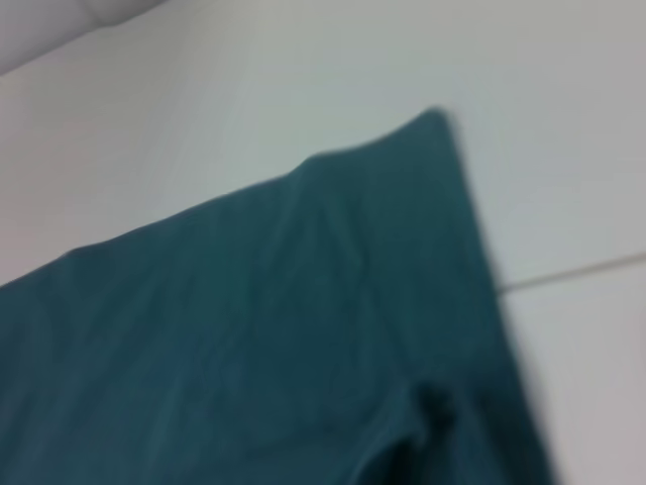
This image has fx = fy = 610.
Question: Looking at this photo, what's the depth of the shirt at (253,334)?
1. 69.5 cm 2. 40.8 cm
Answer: 2.

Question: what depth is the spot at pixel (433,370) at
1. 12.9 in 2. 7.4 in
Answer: 1.

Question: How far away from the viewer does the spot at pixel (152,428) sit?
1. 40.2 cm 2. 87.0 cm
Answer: 1.

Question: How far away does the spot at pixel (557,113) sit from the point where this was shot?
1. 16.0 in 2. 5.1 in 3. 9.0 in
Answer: 1.

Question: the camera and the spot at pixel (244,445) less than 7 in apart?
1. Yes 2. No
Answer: 2.

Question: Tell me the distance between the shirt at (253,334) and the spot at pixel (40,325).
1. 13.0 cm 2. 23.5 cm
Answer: 2.

